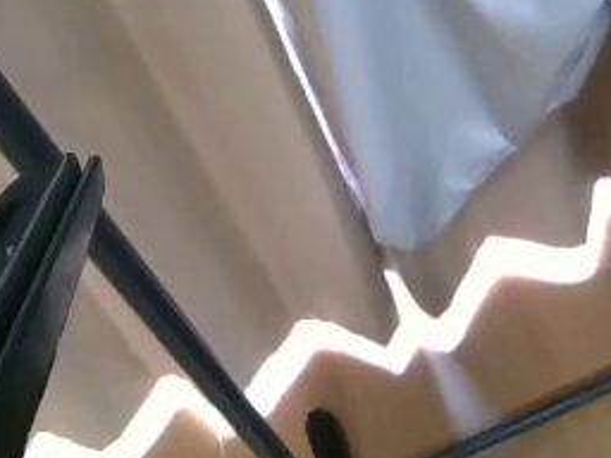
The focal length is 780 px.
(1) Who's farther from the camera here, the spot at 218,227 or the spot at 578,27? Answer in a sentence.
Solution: I think the spot at 218,227.
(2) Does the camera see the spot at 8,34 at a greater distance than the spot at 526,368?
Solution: No.
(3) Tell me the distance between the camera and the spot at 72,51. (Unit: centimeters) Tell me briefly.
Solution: Roughly 57.9 cm.
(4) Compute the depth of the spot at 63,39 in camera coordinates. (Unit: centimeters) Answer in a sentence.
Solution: The camera is 57.2 cm from the spot at 63,39.
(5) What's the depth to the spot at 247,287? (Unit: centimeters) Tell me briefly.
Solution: Around 81.0 cm.
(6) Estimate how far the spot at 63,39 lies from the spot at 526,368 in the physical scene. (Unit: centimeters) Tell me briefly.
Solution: ~58.7 cm
